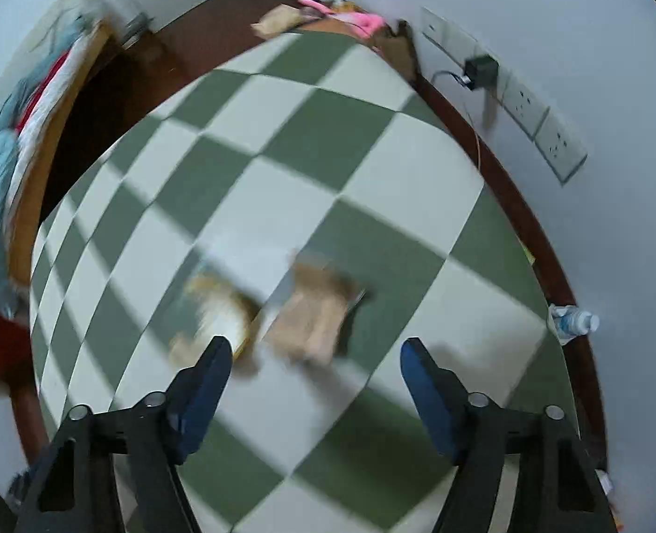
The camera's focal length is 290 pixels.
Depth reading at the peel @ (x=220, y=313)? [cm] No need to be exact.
16
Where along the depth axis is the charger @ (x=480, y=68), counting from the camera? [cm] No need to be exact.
34
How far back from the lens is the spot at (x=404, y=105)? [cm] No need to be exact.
19
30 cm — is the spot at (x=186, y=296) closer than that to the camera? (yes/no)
yes
